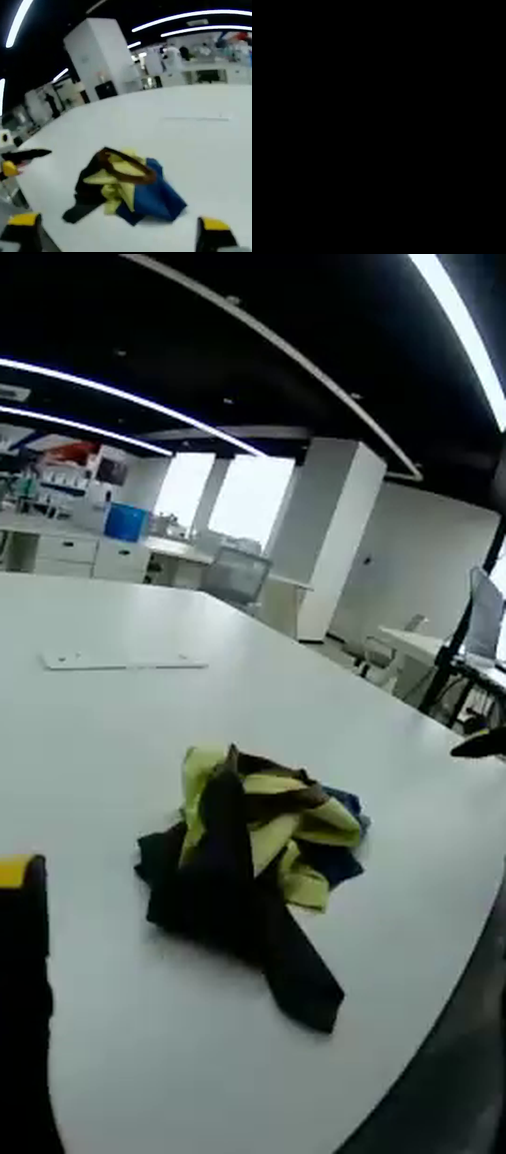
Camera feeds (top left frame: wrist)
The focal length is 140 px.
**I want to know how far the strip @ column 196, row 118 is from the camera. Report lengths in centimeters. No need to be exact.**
approx. 50 centimeters

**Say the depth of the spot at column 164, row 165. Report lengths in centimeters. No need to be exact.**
approx. 33 centimeters

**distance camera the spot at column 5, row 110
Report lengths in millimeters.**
approx. 4086 millimeters

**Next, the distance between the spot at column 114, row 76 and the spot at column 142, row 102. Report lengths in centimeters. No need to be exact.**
approx. 215 centimeters

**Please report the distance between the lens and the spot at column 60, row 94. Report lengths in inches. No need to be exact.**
approx. 229 inches

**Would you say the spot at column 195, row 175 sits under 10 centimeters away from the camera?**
nope

